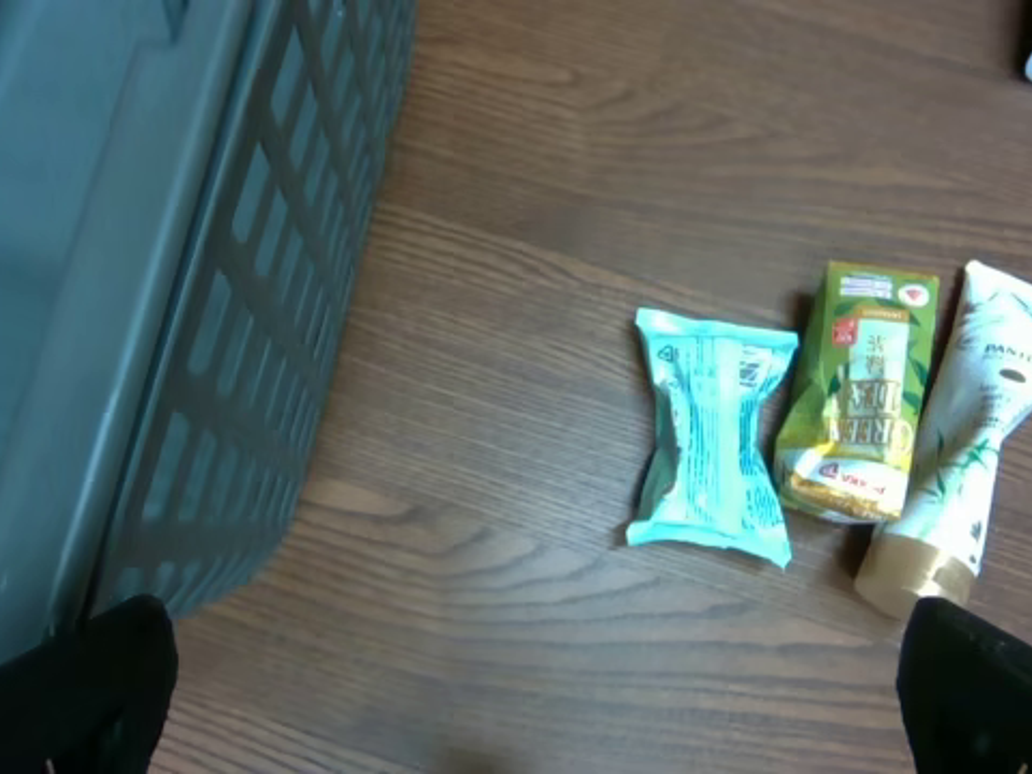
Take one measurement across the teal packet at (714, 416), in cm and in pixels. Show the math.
Physical size ≈ 11.8 cm
Opposite edges: (708, 545), (719, 324)
Size in the image = √((719 - 708)² + (545 - 324)²) = 221 px
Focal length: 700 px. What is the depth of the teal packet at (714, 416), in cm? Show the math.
Depth = focal length × physical size / size in the image = 700 × 11.8 / 221 = 37.4 cm
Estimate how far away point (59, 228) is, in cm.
37.0
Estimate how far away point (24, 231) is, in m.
0.369
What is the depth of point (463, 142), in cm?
42.6
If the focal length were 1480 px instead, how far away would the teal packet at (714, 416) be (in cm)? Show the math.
Depth = focal length × physical size / size in the image = 1480 × 11.8 / 221 = 79.0 cm
